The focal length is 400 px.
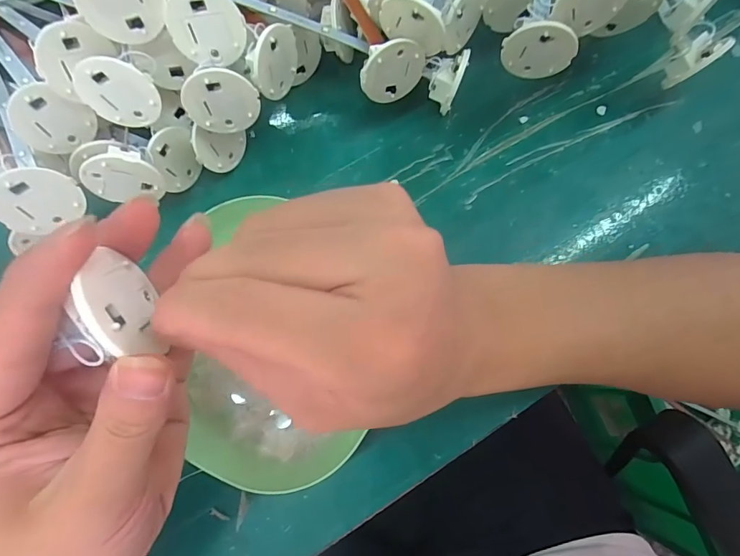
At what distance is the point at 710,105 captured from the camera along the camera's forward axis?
0.27 m

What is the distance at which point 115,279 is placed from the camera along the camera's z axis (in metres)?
0.13

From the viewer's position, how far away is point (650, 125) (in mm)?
265

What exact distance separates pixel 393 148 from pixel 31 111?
0.20 meters

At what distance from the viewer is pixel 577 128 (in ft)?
0.88

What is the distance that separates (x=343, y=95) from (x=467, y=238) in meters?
0.13

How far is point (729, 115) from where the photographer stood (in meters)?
0.26

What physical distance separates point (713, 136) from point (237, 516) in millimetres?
379

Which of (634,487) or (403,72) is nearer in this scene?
(403,72)

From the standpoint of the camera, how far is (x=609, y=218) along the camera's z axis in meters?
0.25

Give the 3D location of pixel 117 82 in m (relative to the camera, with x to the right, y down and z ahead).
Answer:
(-0.131, -0.102, 0.219)

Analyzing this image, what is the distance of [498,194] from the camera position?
0.26 metres

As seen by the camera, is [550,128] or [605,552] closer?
[550,128]

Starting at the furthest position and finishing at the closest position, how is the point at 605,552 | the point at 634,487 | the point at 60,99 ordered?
the point at 634,487
the point at 605,552
the point at 60,99

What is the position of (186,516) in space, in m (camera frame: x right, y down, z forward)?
(-0.097, 0.128, 0.214)

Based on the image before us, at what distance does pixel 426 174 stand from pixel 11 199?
0.22m

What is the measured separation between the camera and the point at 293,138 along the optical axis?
277 mm

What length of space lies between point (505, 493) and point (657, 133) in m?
0.34

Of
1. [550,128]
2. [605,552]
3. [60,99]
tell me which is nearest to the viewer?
[60,99]

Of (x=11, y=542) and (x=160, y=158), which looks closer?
(x=11, y=542)

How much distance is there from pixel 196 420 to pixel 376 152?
19.6 centimetres

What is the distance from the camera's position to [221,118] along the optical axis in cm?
23.5

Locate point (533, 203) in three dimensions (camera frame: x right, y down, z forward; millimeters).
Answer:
(106, -48, 253)
